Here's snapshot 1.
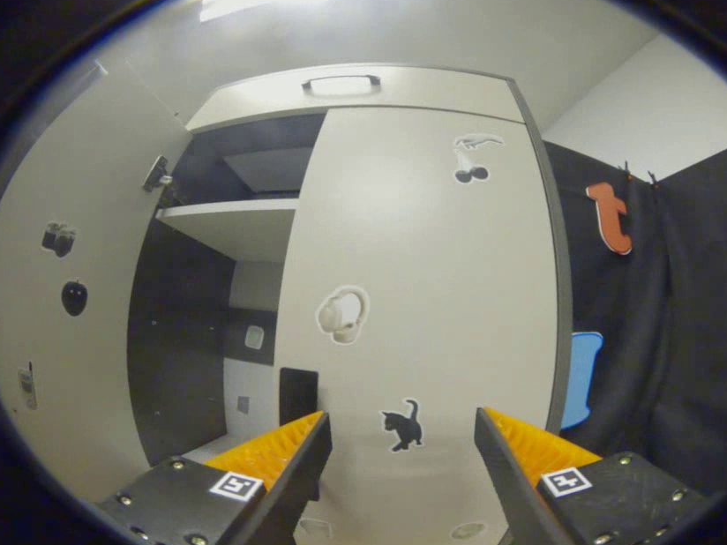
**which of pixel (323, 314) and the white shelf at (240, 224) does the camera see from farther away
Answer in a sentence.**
Depth comparison of pixel (323, 314) and the white shelf at (240, 224): the farther is the white shelf at (240, 224).

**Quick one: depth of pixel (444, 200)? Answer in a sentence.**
Pixel (444, 200) lies at roughly 24.6 centimeters from the camera.

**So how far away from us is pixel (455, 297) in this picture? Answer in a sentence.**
In camera coordinates, pixel (455, 297) has a depth of 22.0 centimeters.

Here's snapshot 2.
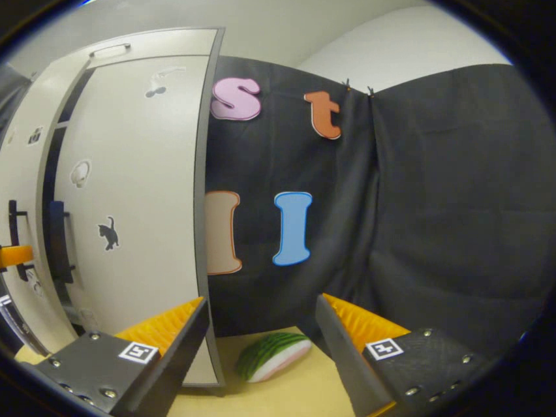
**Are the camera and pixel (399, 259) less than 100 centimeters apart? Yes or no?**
yes

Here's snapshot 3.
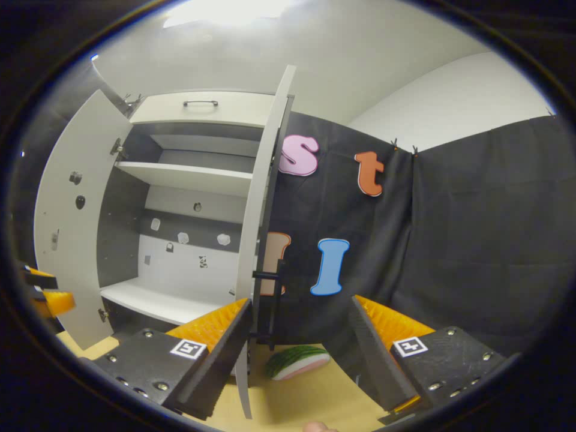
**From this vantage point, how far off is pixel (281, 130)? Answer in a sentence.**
By my estimate, pixel (281, 130) is 45.0 centimeters from the camera.

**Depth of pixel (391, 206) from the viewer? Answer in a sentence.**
From where the picture was taken, pixel (391, 206) is about 88.1 centimeters away.

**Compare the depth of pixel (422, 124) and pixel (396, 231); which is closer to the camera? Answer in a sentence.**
In this photo, of pixel (422, 124) and pixel (396, 231), the one closer to the camera is pixel (396, 231).

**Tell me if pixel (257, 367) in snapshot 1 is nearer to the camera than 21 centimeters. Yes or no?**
no

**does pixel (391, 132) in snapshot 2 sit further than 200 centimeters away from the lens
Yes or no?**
no

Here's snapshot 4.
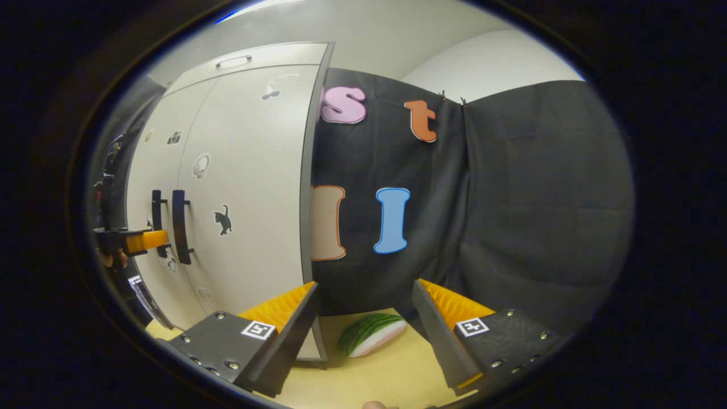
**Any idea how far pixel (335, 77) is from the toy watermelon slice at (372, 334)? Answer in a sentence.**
The distance from pixel (335, 77) to the toy watermelon slice at (372, 334) is 117.0 centimeters.

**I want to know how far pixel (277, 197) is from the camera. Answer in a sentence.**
In this image, the depth of pixel (277, 197) is roughly 26.6 centimeters.

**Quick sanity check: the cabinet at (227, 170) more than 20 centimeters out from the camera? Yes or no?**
yes

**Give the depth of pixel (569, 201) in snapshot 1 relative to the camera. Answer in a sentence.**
The picture puts pixel (569, 201) in snapshot 1 at a depth of 60.0 centimeters.

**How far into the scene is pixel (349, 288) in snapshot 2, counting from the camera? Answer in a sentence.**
The camera is separated from pixel (349, 288) in snapshot 2 by 90.4 centimeters.

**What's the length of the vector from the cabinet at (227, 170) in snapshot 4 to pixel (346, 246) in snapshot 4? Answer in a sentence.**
Taking depth into account, the cabinet at (227, 170) in snapshot 4 and pixel (346, 246) in snapshot 4 are 54.1 centimeters apart.

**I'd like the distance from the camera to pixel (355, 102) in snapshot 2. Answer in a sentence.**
Pixel (355, 102) in snapshot 2 is at a depth of 86.5 centimeters.

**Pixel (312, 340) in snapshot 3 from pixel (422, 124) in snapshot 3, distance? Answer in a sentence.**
The straight-line distance between pixel (312, 340) in snapshot 3 and pixel (422, 124) in snapshot 3 is 172.4 centimeters.

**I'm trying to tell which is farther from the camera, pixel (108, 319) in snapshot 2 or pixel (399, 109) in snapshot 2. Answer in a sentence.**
Comparing pixel (108, 319) in snapshot 2 with pixel (399, 109) in snapshot 2, the object at greater depth is pixel (399, 109) in snapshot 2.

